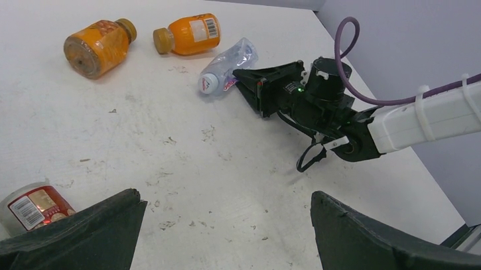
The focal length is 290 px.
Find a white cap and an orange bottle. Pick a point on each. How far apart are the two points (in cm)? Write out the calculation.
White cap: pixel (207, 84), depth ≈ 49.9 cm
Orange bottle: pixel (190, 36), depth ≈ 50.6 cm
Difference in the image plane ≈ 9.3 cm
Depth difference = 50.6 - 49.9 = 0.7 cm
Total distance = √(difference in the image plane² + depth difference²) = √(9.3² + 0.7²) = 9.3 cm
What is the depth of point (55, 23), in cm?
46.8
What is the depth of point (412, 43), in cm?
70.4
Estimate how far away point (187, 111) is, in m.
0.488
